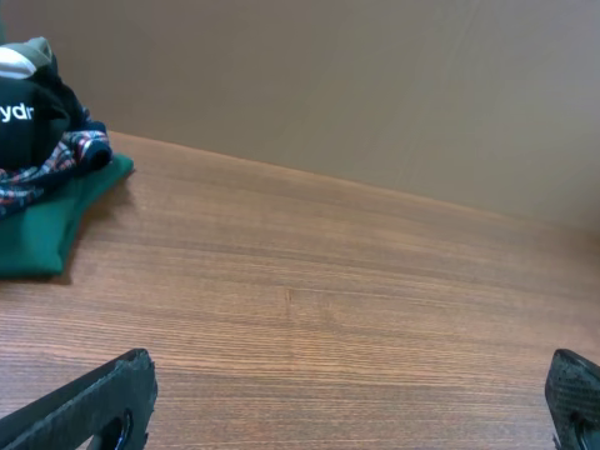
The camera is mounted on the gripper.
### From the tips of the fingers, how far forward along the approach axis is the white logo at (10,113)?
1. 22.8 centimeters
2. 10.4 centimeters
1. 22.8 centimeters

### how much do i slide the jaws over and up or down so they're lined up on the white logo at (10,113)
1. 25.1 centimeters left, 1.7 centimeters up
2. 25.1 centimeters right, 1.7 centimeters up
1. 25.1 centimeters left, 1.7 centimeters up

